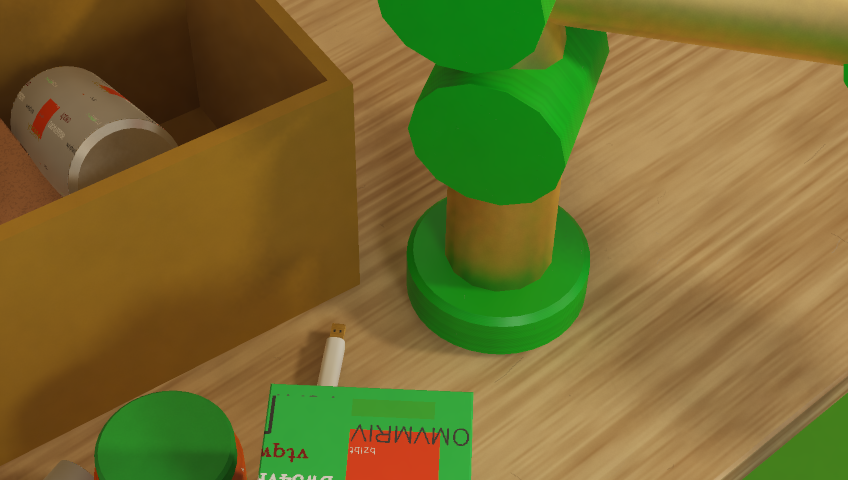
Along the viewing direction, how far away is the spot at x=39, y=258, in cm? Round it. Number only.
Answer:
73
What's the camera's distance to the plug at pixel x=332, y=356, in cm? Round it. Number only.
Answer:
86
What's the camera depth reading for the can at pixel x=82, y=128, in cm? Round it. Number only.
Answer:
80
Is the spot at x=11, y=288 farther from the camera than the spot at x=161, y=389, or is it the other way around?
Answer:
spot at x=161, y=389
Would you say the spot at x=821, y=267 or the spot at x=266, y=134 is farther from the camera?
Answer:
spot at x=821, y=267
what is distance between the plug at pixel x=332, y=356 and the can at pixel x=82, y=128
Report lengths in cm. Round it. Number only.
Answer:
19
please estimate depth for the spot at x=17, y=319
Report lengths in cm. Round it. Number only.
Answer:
75
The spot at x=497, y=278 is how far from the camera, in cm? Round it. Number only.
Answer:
85
